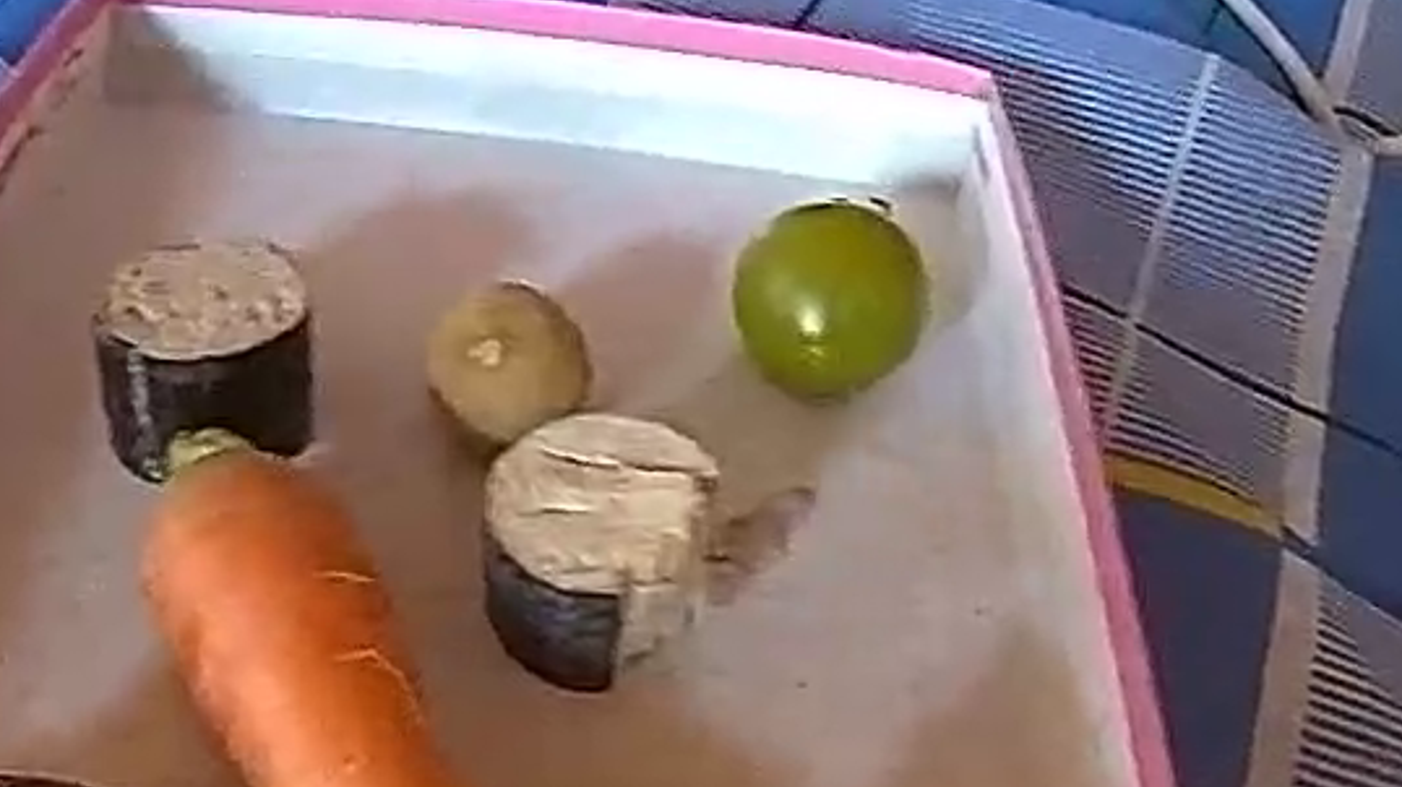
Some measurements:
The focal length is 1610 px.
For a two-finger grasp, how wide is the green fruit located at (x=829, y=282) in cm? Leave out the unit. 3.2
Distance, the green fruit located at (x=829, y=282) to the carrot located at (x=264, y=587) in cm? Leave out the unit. 11.0
